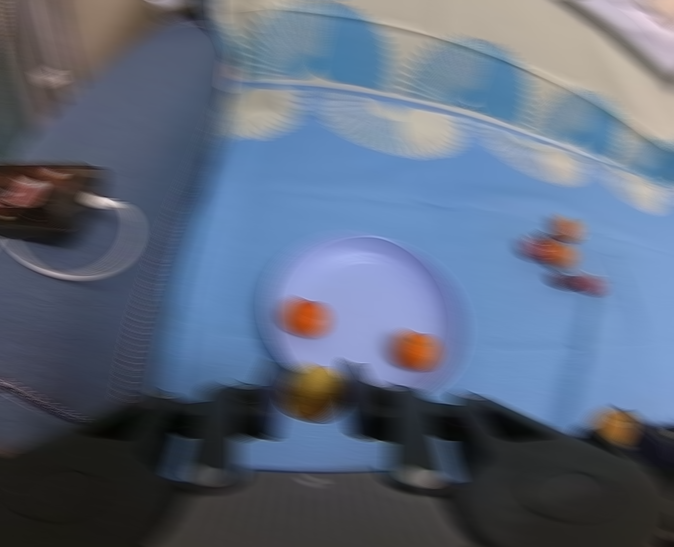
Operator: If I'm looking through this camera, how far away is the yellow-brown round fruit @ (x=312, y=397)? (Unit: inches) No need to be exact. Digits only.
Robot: 5
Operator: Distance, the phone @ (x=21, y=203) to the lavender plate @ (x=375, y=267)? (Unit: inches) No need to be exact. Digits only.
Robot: 14
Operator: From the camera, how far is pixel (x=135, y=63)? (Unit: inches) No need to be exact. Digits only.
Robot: 16
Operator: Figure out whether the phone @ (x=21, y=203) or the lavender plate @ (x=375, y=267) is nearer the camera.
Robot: phone
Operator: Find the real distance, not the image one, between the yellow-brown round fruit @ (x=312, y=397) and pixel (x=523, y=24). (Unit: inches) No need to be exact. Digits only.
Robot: 29
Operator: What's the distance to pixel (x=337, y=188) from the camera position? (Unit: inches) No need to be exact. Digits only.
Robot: 20
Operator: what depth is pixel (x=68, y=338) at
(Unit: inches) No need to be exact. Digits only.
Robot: 8
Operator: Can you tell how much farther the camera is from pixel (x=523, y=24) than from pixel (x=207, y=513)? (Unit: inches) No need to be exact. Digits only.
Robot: 18
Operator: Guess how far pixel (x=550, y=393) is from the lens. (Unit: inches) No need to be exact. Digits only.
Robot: 14
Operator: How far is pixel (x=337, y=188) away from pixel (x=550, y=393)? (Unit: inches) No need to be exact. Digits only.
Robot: 15
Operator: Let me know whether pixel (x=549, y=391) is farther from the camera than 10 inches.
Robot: yes
